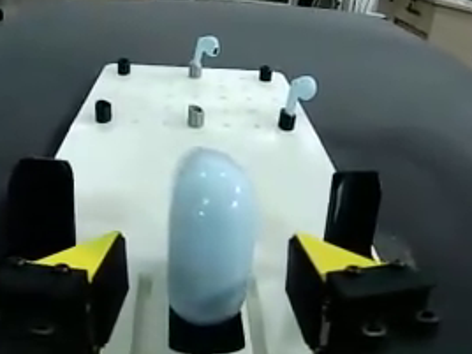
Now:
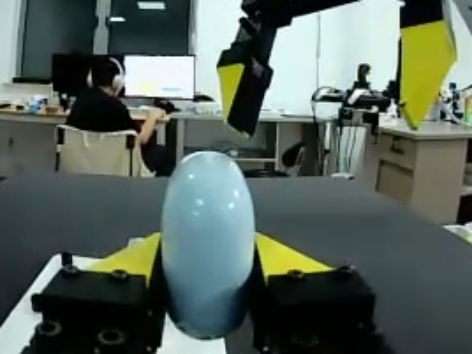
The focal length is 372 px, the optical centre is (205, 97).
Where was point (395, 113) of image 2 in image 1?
out of view
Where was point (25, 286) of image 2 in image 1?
[77, 99]
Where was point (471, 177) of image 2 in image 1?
out of view
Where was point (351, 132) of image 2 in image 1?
out of view
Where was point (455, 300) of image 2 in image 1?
out of view
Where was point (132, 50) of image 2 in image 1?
out of view
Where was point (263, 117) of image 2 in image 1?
out of view
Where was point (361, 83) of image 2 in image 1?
out of view
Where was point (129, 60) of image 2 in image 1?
out of view
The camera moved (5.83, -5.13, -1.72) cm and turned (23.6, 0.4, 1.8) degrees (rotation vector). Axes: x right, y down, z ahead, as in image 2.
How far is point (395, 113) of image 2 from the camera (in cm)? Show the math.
In image 1: out of view, so can't triangulate
Depth by eye ≈ 199.1 cm
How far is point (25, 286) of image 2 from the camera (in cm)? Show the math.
In image 1: (77, 99)
Lens distortion: too large to triangulate
Depth by eye ≈ 26.6 cm
